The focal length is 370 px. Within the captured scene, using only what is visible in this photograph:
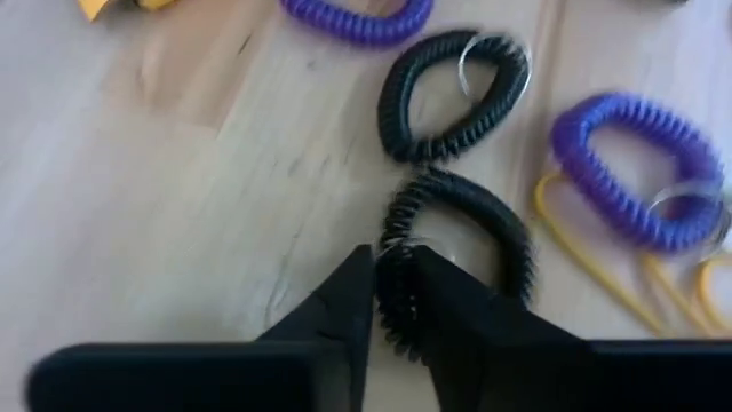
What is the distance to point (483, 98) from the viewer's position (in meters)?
0.12

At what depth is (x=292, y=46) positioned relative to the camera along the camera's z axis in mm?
121

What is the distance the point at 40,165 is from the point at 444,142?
117 millimetres

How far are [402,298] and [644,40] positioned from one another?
0.418 feet

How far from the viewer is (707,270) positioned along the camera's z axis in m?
0.11

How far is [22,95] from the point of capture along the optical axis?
0.365ft

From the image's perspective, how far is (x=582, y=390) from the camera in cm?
3.9

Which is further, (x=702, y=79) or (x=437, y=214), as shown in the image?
(x=702, y=79)

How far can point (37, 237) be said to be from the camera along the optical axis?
10.3 centimetres

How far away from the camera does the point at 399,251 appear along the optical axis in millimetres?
98

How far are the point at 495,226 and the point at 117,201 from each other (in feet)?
0.35

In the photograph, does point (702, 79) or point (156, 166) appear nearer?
point (156, 166)

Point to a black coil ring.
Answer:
(459, 247)

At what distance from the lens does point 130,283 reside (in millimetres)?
102

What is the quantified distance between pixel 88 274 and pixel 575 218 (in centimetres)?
14.2

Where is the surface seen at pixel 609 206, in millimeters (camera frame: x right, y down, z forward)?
(69, 1, 105)

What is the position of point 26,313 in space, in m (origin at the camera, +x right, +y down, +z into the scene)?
(-0.089, 0.029, 0.098)
